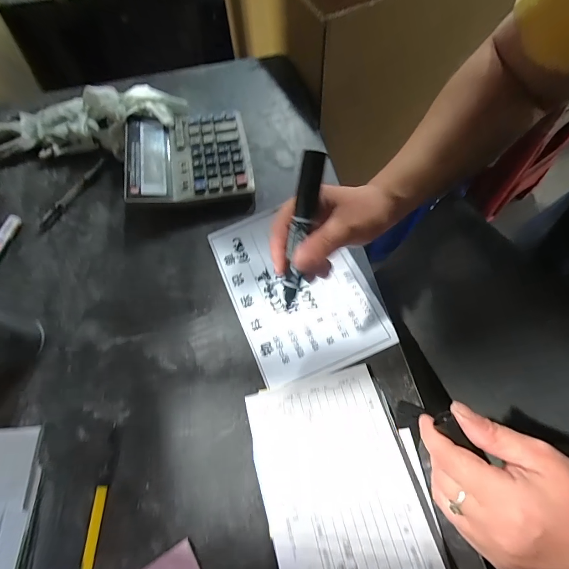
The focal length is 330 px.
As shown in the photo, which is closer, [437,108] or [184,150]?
[437,108]

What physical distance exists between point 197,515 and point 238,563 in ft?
0.173

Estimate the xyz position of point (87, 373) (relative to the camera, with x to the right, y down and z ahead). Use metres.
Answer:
(-0.213, 0.096, 0.353)

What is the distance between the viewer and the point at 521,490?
0.188 m

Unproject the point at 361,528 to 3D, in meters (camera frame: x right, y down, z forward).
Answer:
(0.065, 0.206, 0.276)

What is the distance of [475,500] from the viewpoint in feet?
0.651

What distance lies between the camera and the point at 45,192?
460 mm

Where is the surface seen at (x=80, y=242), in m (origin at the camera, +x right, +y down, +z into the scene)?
(-0.265, -0.055, 0.423)

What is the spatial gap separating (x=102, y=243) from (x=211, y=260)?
146 mm

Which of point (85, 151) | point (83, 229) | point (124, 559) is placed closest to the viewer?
point (124, 559)

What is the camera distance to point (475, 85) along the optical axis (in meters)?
0.282

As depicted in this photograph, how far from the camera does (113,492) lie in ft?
0.994

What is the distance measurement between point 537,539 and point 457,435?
60 millimetres

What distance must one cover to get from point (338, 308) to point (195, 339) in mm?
164

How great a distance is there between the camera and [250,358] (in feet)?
1.158

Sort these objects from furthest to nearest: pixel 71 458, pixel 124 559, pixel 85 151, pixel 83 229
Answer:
1. pixel 85 151
2. pixel 83 229
3. pixel 71 458
4. pixel 124 559

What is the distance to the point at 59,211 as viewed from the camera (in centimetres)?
44.2

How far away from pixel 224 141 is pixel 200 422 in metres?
0.369

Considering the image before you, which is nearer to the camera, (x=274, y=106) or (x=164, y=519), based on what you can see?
(x=164, y=519)

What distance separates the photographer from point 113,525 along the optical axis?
293 mm

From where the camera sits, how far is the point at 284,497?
0.292m

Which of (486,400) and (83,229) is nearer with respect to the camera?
(486,400)

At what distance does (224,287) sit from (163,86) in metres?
0.391
